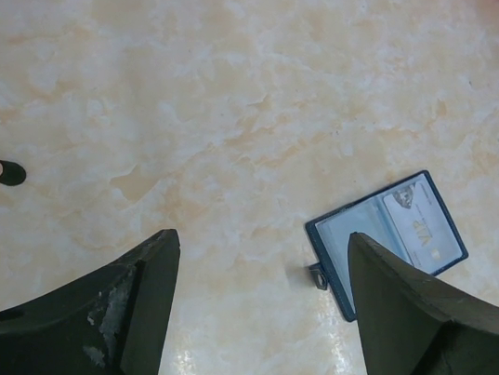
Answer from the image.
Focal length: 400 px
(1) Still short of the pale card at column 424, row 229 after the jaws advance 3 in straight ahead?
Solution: Yes
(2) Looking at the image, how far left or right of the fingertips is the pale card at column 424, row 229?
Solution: Right by 6.7 in
